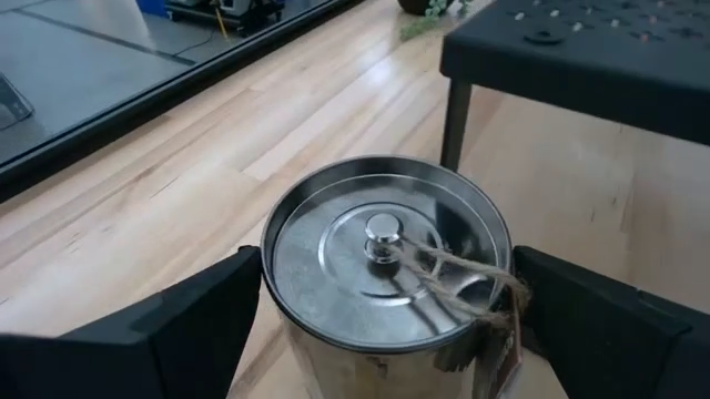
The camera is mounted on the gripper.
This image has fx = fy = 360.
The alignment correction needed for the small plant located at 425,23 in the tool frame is 7.6 cm right and 11.7 cm up.
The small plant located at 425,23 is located 44.4 cm from the end effector's fingertips.
